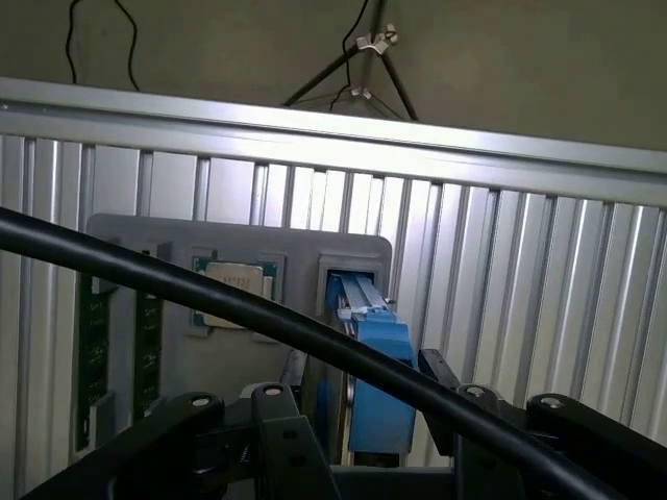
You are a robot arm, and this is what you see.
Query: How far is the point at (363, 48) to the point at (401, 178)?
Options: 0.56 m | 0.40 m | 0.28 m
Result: 0.56 m
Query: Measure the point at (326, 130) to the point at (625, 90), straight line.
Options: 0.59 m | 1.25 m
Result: 1.25 m
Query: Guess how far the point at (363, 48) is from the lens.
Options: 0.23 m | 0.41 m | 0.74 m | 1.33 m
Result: 0.74 m
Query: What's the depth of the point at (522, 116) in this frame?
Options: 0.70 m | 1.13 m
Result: 1.13 m
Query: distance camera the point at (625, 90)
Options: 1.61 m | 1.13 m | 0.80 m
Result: 1.13 m
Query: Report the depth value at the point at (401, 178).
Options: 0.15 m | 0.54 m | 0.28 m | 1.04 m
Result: 0.28 m
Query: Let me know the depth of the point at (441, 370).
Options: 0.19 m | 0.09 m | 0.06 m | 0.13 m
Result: 0.13 m
